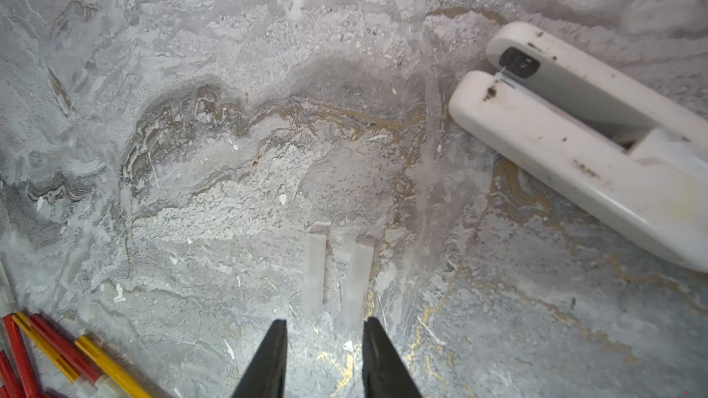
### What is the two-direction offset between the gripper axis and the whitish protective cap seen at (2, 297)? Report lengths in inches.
Left 11.8 in and down 4.6 in.

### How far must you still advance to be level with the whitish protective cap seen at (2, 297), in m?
0.115 m.

